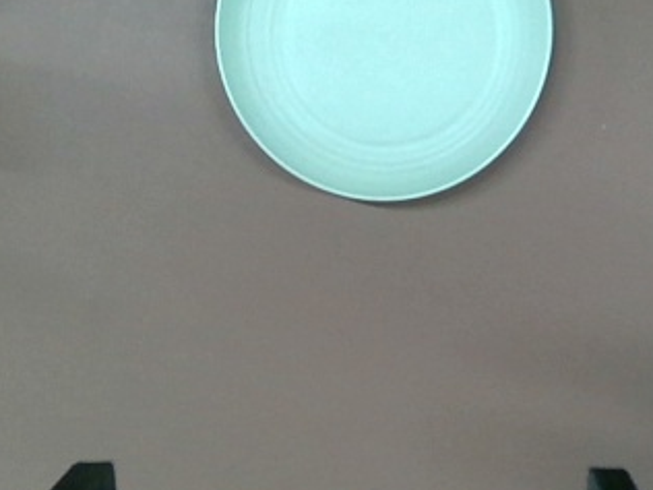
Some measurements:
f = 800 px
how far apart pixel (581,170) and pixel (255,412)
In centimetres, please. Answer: ~29.6 cm.
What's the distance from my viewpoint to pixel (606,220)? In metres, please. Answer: ~0.546 m.
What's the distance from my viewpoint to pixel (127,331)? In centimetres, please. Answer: ~61.4 cm.
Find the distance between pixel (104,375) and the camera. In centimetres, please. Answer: ~62.2 cm.
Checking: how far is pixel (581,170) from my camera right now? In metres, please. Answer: ~0.544 m.
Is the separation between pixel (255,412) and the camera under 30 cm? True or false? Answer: False.
